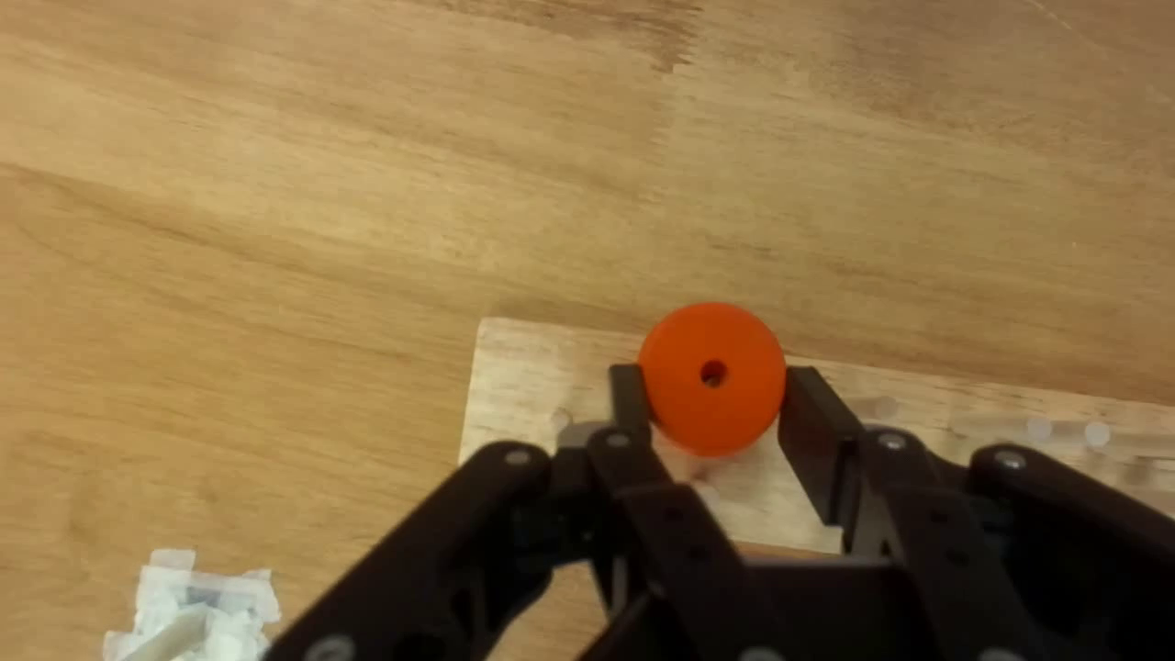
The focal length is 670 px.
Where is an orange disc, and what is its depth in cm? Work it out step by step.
Position in the image: (711, 354)
Edge pixels: (695, 304), (736, 451)
Size in pixels = √((736 − 695)² + (451 − 304)²) = 153 px
Actual size ≈ 3.6 cm
Distance from the camera = focal length × actual size ÷ size in pixels = 670 × 3.6 ÷ 153 = 15.8 cm
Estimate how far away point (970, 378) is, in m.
0.207
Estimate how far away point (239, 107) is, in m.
0.213
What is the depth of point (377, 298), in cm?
20.6
